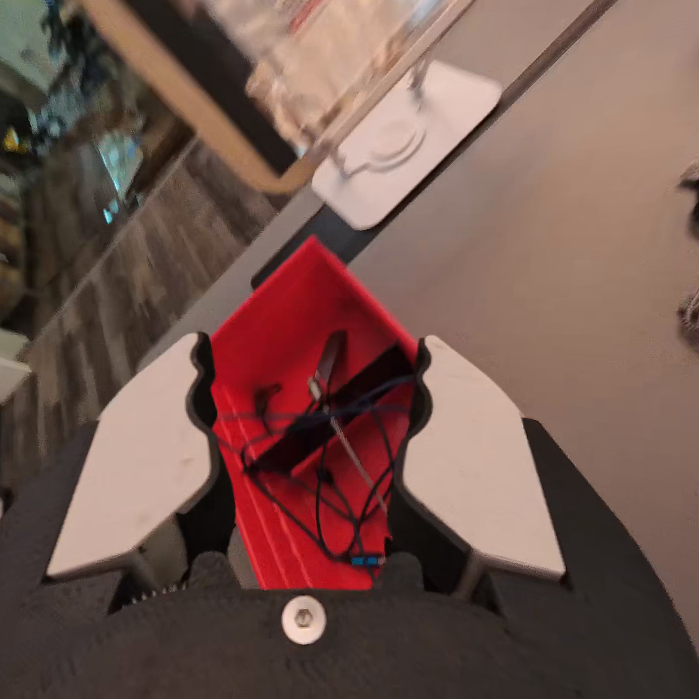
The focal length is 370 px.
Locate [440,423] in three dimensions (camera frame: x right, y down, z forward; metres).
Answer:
(0.021, 0.018, 0.089)

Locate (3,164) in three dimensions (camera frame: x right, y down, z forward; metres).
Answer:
(-3.854, -2.059, 3.861)

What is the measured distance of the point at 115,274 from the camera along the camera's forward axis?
2380 millimetres

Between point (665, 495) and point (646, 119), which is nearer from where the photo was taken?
point (665, 495)

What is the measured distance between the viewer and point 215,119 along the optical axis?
335 millimetres

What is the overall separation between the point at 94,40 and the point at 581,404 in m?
5.505

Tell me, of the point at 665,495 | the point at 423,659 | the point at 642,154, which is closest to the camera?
the point at 423,659

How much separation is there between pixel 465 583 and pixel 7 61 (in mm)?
6482

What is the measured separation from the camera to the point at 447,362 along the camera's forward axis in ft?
0.364

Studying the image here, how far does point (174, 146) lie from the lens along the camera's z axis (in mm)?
2456

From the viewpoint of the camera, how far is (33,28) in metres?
3.998

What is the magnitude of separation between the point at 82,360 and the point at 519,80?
8.622 ft

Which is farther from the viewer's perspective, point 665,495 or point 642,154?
point 642,154

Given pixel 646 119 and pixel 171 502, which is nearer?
pixel 171 502

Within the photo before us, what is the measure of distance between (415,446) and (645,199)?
39.2cm

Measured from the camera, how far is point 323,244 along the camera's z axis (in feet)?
1.693

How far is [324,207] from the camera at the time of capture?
0.540 meters

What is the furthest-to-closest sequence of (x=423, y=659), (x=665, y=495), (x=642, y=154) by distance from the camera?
(x=642, y=154), (x=665, y=495), (x=423, y=659)

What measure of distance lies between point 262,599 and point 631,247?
15.96 inches

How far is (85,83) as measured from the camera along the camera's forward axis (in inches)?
152.04

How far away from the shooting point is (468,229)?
422 millimetres

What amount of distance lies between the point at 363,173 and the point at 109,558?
1.772 ft

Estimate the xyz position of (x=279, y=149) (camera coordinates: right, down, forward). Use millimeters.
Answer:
(-70, -193, 362)
